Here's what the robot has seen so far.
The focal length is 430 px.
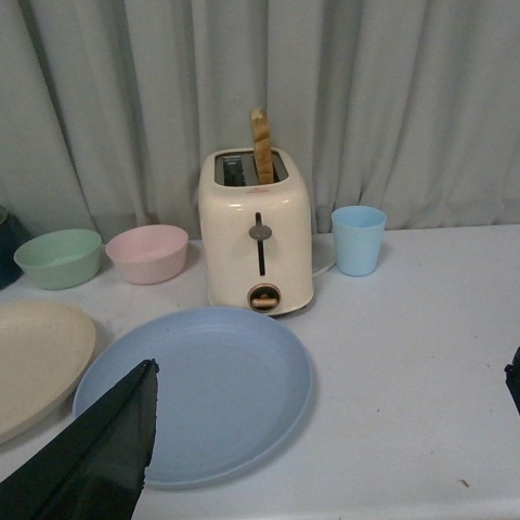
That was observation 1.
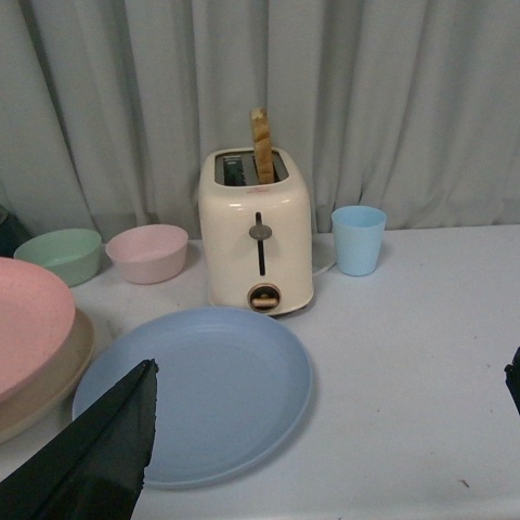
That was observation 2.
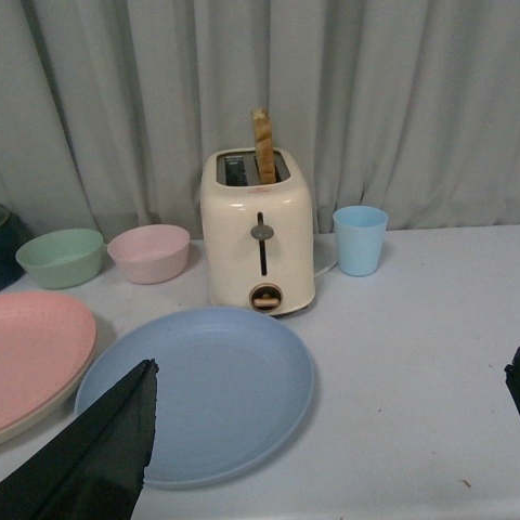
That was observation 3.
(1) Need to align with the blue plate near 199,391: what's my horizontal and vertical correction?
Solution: Left by 3.6 in, down by 10.1 in.
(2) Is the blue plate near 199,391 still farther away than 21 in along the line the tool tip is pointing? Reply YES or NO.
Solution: NO.
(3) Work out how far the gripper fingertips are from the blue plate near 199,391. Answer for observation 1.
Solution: Approximately 14.2 in.
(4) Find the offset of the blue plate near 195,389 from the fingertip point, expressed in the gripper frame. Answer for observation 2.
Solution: Left by 3.7 in, down by 10.1 in, forward by 9.4 in.
